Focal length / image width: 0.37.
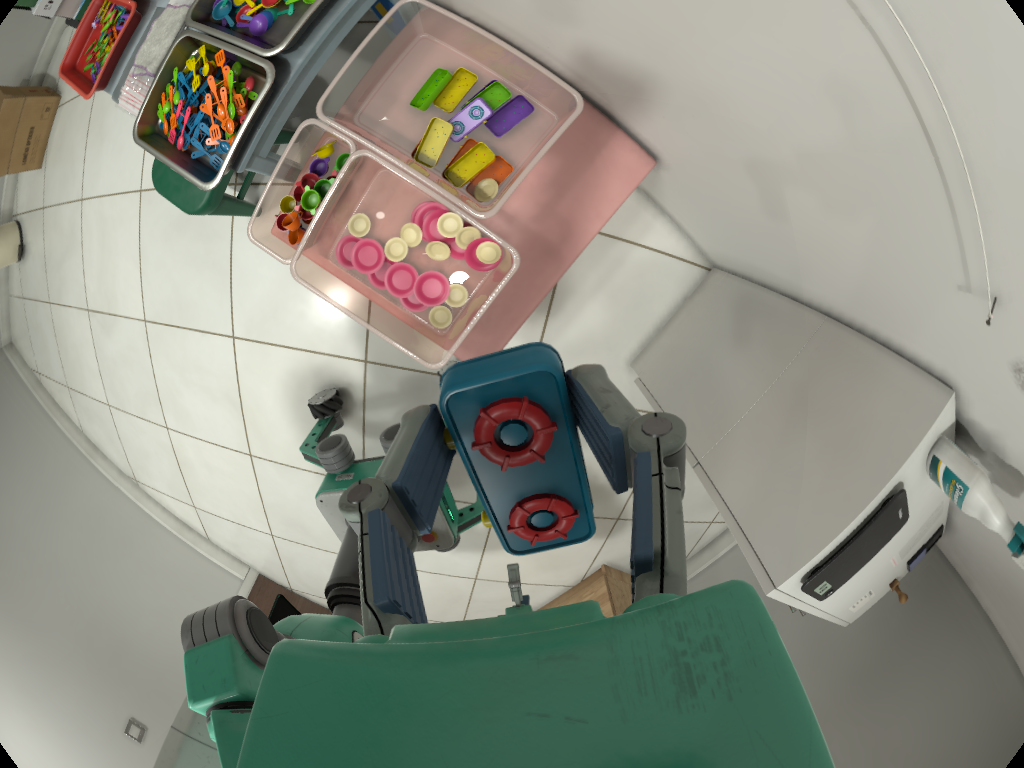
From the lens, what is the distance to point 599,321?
3.438ft

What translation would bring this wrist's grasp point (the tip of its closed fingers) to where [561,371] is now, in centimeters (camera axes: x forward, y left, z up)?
(-1.0, -1.7, 1.9)

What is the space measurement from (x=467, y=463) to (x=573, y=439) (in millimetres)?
38

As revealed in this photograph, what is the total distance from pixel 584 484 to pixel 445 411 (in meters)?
0.06

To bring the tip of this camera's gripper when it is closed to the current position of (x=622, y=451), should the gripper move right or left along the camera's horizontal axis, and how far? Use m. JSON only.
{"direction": "right", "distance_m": 0.030}

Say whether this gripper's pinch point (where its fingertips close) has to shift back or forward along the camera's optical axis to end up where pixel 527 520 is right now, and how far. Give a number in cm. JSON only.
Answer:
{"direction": "forward", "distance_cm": 2.0}

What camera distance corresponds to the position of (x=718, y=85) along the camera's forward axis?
28.7 centimetres

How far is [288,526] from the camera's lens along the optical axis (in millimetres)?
1410

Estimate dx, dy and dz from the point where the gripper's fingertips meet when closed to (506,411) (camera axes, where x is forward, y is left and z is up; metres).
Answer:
(-0.008, 0.001, 0.006)

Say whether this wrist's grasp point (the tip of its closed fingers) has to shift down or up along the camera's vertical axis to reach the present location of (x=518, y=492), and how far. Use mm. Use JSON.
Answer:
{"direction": "down", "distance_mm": 26}

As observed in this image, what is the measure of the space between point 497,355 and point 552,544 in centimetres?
8.8

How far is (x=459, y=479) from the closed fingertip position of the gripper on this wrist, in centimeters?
122.0

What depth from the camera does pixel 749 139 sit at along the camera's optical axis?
33.8 centimetres

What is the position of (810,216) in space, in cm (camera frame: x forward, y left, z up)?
(36.6, -40.8, 22.9)

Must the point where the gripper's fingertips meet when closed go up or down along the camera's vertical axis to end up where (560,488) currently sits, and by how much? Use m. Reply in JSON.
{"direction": "down", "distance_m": 0.025}

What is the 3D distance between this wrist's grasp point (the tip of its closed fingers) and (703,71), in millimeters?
454

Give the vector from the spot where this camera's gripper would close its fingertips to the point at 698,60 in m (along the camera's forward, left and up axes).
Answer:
(0.143, -0.206, 0.370)

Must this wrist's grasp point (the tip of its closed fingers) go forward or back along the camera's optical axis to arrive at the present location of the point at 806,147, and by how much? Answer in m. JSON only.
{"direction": "forward", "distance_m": 0.135}

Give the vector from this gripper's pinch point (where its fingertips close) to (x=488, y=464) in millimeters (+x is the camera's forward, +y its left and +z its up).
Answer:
(6, 7, -14)

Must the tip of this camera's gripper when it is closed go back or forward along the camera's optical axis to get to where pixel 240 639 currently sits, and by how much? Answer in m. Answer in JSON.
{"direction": "forward", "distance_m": 0.134}
